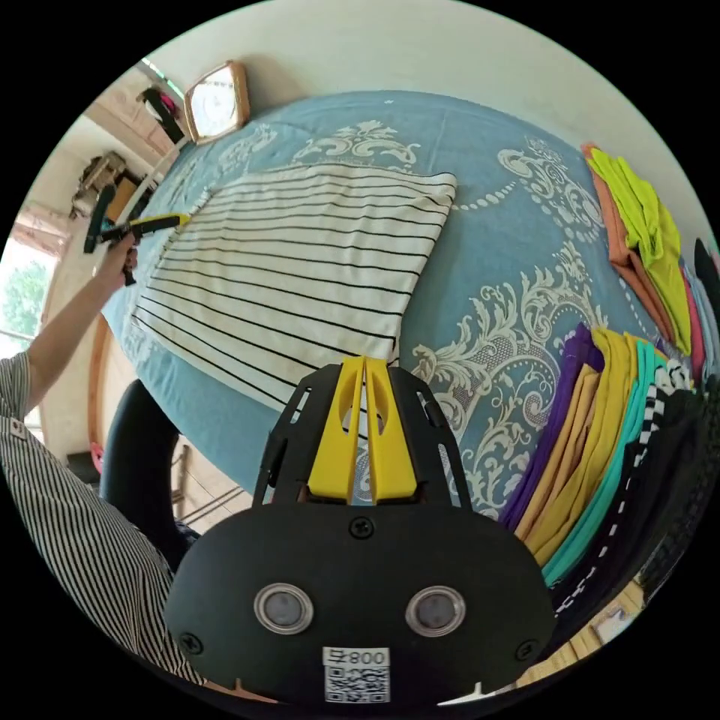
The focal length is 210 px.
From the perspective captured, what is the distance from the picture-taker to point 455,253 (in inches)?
10.06

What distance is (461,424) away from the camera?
0.236 meters

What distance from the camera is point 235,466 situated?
0.272 metres

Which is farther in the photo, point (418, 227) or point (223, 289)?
point (223, 289)

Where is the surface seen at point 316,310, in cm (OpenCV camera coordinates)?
(-6.1, -7.7, 26.6)

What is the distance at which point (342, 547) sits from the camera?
0.134ft

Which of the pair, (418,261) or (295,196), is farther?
(295,196)

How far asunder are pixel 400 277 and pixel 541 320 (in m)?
0.208

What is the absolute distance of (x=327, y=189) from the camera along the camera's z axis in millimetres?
295

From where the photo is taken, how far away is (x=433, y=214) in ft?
0.812

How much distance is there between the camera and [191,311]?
12.27 inches

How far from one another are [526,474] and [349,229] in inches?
16.81

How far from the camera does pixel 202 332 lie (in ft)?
0.979

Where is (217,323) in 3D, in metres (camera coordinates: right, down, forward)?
(-0.241, -0.074, 0.294)

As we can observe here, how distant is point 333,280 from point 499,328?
231 millimetres

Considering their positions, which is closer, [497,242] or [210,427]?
[497,242]

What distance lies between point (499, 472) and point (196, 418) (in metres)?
0.485

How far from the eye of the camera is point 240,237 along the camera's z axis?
0.321 meters

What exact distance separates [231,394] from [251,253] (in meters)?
0.243

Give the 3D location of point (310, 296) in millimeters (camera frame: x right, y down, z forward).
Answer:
(-72, -98, 271)

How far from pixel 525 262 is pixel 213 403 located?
0.540 metres
